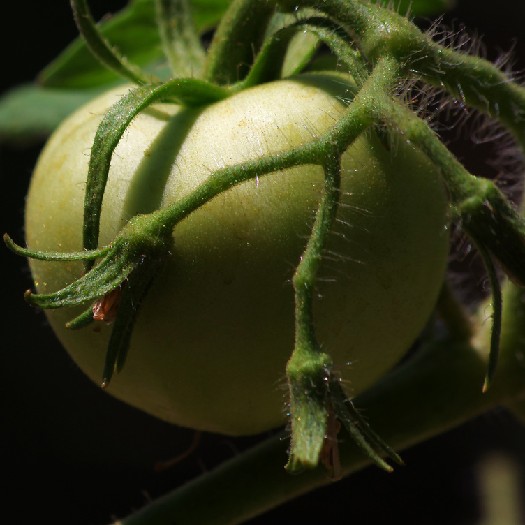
Width-wise, the green tomato comes in at 40 millimetres.
From the lens, the green tomato is about 106 millimetres away.
In the real scene, the tomato calyx at <109, 283> and the green tomato at <246, 250> are separated by 14 millimetres, point to point.
The physical width of the tomato calyx at <109, 283> comes out to 12 millimetres.
